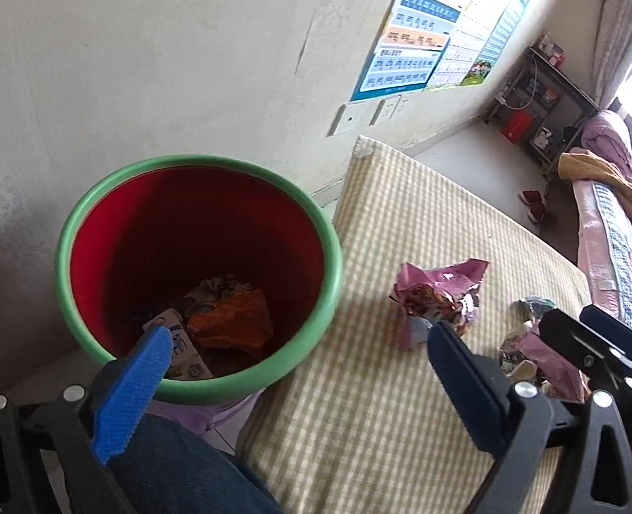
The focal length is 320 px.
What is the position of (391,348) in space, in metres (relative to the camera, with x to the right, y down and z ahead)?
(0.072, 0.086, 0.283)

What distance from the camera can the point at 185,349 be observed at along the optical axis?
0.367 m

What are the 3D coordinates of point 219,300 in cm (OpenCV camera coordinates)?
(-13.2, 6.1, 41.7)

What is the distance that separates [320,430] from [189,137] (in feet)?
1.310

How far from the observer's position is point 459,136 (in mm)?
1651

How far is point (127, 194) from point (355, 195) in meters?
0.265

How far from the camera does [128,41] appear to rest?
0.727 ft

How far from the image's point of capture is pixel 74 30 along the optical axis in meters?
0.167

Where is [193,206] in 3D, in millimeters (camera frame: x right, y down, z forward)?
(-142, -58, 343)

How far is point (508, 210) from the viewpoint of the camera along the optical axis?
139.8 centimetres

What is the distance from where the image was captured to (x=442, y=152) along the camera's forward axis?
4.775 ft

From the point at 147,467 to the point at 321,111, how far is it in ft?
2.051

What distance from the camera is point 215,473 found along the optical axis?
14.6cm

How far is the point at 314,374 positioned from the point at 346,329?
53 millimetres

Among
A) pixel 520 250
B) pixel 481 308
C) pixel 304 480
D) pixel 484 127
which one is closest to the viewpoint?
pixel 304 480

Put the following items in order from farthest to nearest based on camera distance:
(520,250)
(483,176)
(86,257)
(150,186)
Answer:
(483,176) > (520,250) > (150,186) > (86,257)

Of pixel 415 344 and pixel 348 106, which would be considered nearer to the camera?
pixel 415 344

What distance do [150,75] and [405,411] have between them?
1.421ft

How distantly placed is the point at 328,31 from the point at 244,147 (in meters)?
0.246

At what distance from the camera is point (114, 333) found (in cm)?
27.7

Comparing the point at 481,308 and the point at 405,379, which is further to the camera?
the point at 481,308

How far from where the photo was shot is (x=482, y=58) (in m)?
1.012

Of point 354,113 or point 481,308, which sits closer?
point 481,308
